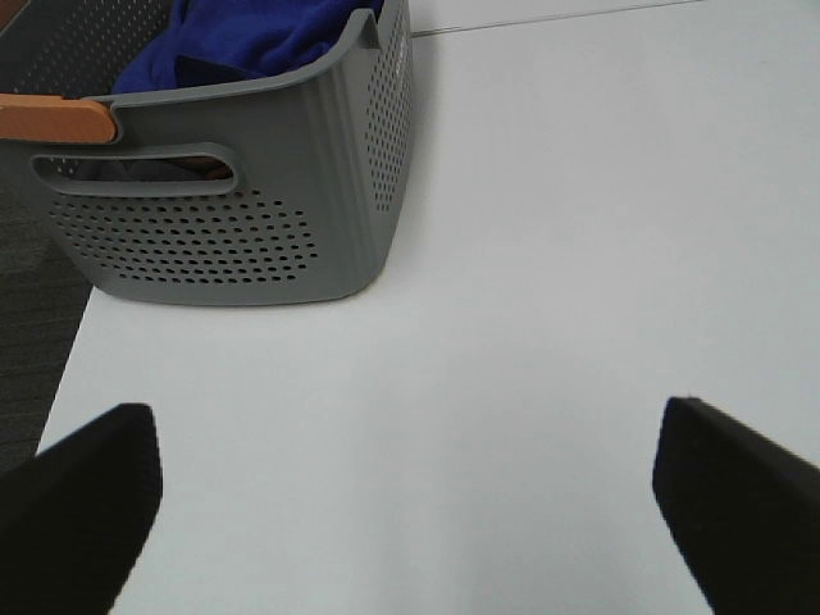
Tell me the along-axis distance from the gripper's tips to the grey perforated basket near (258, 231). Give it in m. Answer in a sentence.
Looking down the gripper's axis, the fingertips are behind the grey perforated basket near (258, 231) by 0.281 m.
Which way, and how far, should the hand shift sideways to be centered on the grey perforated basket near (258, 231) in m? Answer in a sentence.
In the left-right direction, the grey perforated basket near (258, 231) is displaced from the claw by 0.090 m to the left.
